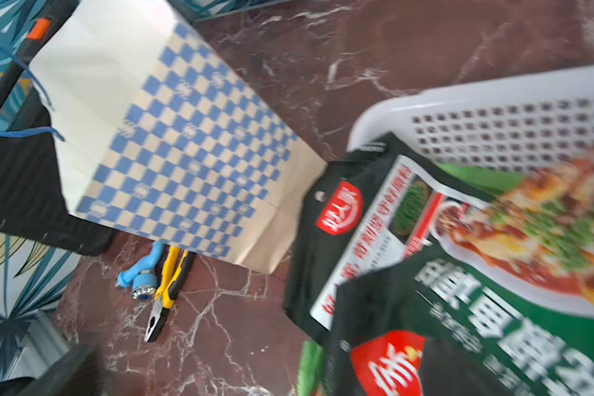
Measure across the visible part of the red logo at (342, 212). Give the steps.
Real size ≈ 4.5 cm
Edges: (330, 234), (356, 189)
Apparent size = √((356 - 330)² + (234 - 189)²) = 52 px
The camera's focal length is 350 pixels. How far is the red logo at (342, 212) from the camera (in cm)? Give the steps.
Depth = focal length · real size / apparent size = 350 · 4.5 / 52 = 30.3 cm
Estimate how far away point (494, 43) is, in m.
0.405
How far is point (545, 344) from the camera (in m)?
0.193
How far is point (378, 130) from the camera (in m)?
0.337
